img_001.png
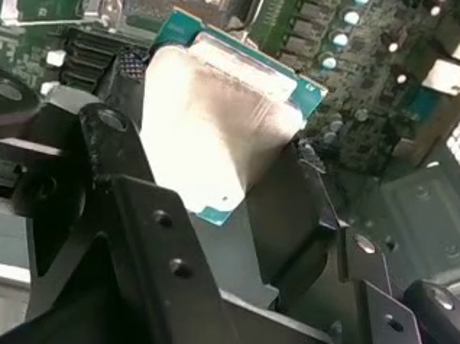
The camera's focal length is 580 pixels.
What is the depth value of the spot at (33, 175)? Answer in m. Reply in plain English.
I'd say 0.104 metres.

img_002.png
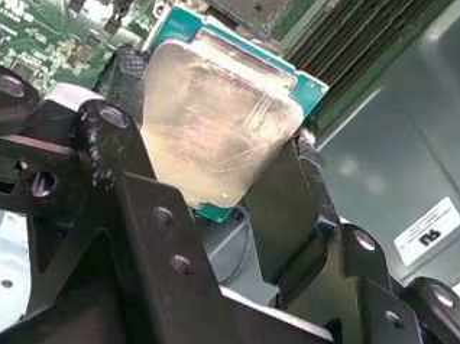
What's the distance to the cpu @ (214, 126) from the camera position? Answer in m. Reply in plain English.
It's roughly 0.146 metres from the lens.

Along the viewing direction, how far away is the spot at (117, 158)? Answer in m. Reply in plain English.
Roughly 0.099 metres.

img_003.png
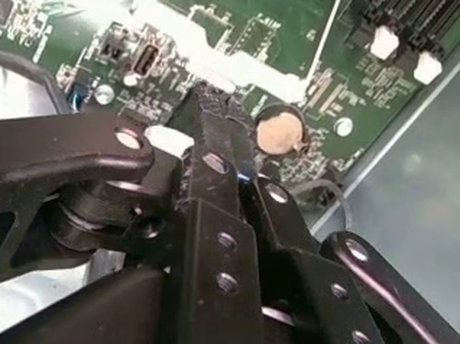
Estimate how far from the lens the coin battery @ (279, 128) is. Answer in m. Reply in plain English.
Estimated at 0.240 metres.

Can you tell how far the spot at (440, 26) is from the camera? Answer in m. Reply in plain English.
I'd say 0.222 metres.

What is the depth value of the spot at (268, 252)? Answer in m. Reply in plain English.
It's roughly 0.110 metres from the lens.

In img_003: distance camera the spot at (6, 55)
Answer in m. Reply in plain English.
It's about 0.210 metres away.

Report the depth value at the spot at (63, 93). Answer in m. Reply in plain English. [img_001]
Around 0.121 metres.

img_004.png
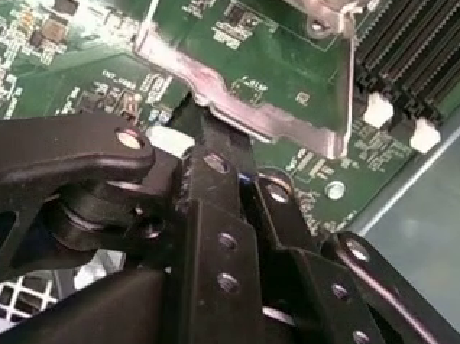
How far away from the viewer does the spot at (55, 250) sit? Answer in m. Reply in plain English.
Looks like 0.103 metres.

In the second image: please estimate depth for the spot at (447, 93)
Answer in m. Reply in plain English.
Depth: 0.276 metres.

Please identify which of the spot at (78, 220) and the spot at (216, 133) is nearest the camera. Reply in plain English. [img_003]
The nearer one is the spot at (78, 220).

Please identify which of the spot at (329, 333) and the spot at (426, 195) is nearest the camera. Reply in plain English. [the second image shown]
The spot at (329, 333).

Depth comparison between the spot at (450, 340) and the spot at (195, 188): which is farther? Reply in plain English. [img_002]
The spot at (195, 188).

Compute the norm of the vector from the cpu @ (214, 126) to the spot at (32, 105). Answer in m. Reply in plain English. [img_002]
Looks like 0.056 metres.

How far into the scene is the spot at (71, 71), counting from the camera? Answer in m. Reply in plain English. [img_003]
Close to 0.224 metres.

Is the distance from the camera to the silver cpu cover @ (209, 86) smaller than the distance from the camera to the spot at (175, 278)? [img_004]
No

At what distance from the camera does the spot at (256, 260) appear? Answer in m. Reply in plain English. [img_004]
Depth: 0.093 metres.

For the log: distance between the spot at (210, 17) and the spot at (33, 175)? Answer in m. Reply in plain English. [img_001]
It's about 0.231 metres.

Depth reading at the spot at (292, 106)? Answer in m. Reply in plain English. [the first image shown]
Around 0.145 metres.

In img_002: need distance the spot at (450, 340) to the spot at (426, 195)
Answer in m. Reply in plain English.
0.155 metres

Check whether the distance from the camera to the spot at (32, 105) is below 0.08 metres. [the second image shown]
No

